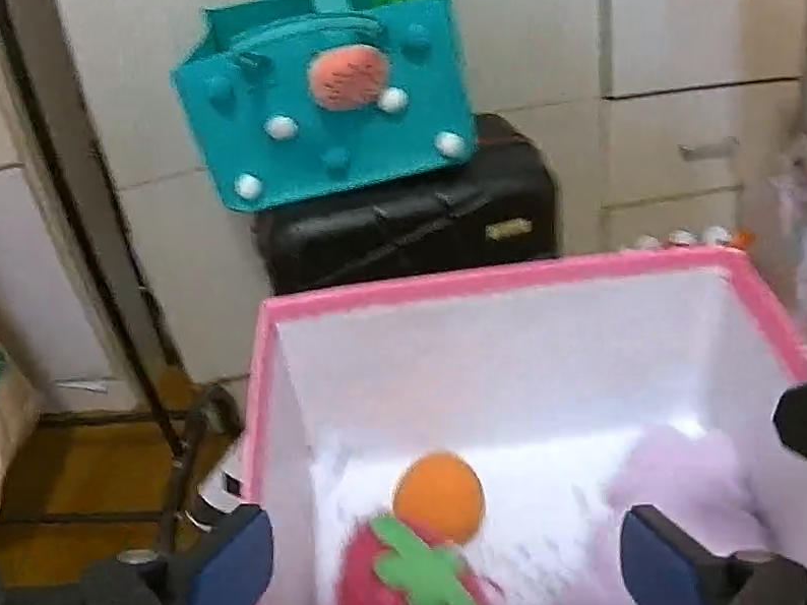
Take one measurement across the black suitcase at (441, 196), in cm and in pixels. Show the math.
Actual size: about 35.8 cm
Edge pixels: (252, 221), (556, 181)
Apparent size = sqrt((556 - 252)^2 + (221 - 181)^2) = 307 px
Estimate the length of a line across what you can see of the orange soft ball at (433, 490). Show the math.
Actual size: about 4.2 cm
Edge pixels: (404, 470), (481, 524)
Apparent size = sqrt((481 - 404)^2 + (524 - 470)^2) = 94 px
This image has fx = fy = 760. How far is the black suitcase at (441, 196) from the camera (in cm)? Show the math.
Distance = focal length * actual size / apparent size = 760 * 35.8 / 307 = 88.6 cm
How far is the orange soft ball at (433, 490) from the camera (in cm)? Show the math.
Distance = focal length * actual size / apparent size = 760 * 4.2 / 94 = 34.0 cm
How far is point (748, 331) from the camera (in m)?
0.30
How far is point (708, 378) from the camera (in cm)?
34.8
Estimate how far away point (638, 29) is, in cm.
96.8
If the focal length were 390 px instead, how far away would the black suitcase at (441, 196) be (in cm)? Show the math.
Distance = focal length * actual size / apparent size = 390 * 35.8 / 307 = 45.5 cm
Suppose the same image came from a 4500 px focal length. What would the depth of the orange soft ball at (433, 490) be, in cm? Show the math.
Distance = focal length * actual size / apparent size = 4500 * 4.2 / 94 = 201.1 cm
